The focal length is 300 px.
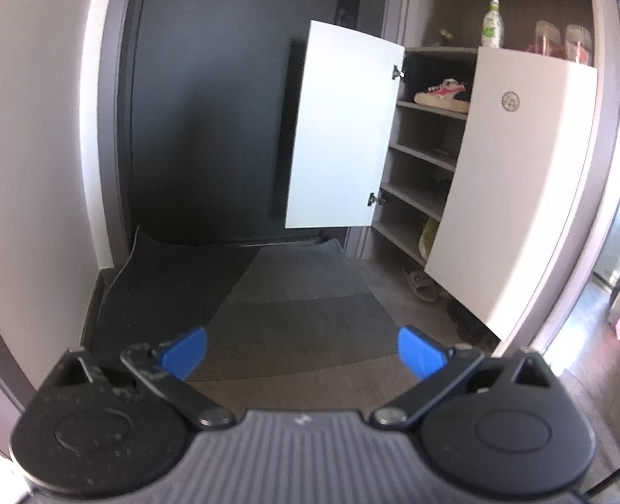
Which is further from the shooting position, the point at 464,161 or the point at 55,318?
the point at 464,161

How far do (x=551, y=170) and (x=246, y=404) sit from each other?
93.7 cm

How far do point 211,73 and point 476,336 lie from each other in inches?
55.09

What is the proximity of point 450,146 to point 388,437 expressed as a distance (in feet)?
4.442

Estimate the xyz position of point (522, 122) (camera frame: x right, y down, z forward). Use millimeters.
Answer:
(552, -340, 584)

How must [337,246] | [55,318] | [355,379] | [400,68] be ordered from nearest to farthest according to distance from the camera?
[55,318] → [355,379] → [400,68] → [337,246]

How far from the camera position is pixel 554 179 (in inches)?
20.83

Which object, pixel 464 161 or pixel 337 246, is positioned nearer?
pixel 464 161

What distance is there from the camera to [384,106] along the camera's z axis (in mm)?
1047

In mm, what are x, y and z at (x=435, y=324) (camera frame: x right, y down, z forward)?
(462, 264, 1021)

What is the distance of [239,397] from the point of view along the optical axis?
2.168 feet

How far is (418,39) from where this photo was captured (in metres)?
0.937

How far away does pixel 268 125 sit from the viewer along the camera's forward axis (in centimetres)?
112.9

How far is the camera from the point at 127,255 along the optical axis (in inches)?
38.86

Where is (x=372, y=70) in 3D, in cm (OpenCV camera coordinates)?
(23.3, -67.9, 96.0)

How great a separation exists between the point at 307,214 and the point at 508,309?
80.1cm

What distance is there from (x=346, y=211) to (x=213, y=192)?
553 mm

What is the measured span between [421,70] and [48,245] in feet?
4.551

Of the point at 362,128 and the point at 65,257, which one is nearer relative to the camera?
the point at 65,257

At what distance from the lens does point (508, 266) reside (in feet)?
2.265

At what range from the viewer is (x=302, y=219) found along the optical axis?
1182 millimetres

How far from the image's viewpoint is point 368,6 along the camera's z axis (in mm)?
920

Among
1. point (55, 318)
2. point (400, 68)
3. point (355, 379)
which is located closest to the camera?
point (55, 318)
